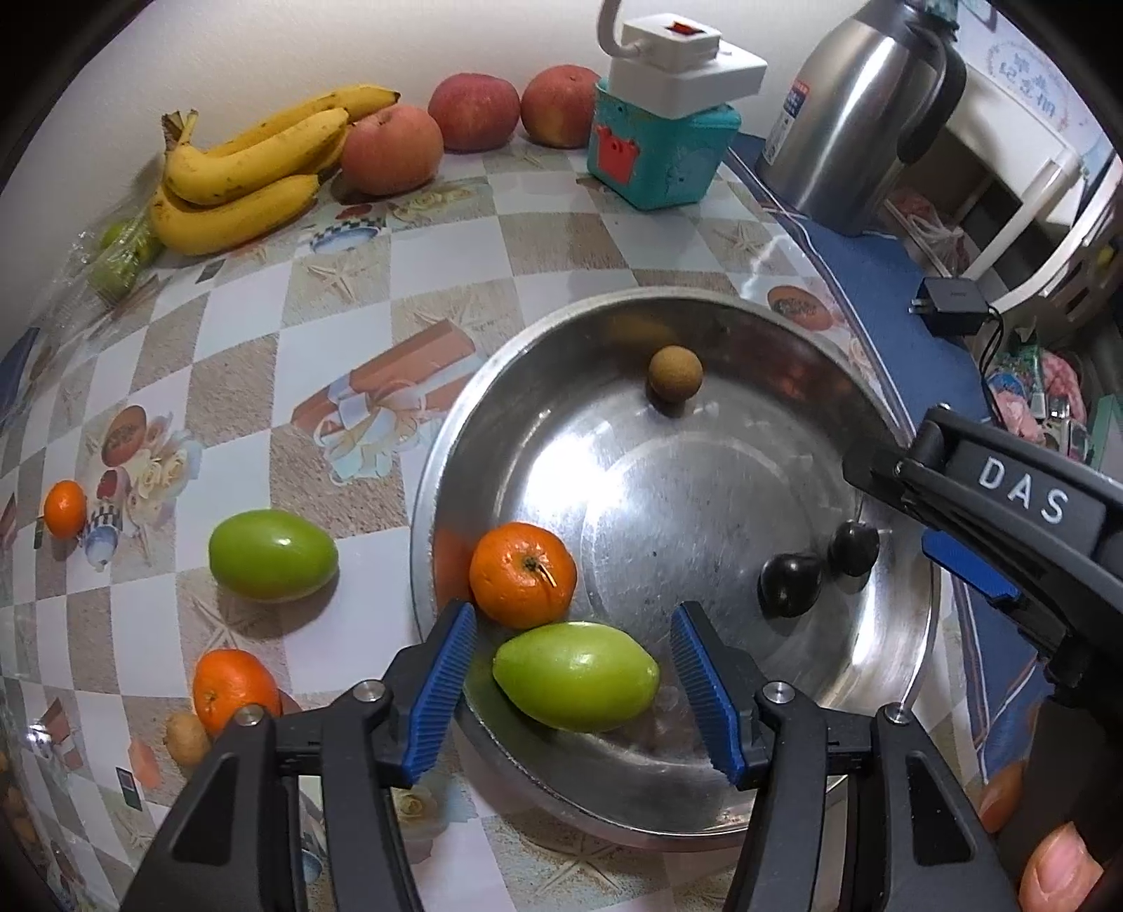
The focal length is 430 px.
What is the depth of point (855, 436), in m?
0.183
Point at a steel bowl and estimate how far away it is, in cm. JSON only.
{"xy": [668, 504], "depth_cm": 17.8}
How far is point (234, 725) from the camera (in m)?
0.054
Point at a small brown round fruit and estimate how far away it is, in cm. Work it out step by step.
Location: (676, 368)
Opposite edges: (651, 359), (699, 388)
Apparent size = sqrt((699 - 651)**2 + (388 - 359)**2) = 56 px
True size ~ 2.4 cm
Distance from the camera = focal length * true size / apparent size = 430 * 2.4 / 56 = 18.4 cm
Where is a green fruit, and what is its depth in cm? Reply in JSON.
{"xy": [579, 675], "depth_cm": 12.1}
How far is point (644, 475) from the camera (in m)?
0.181
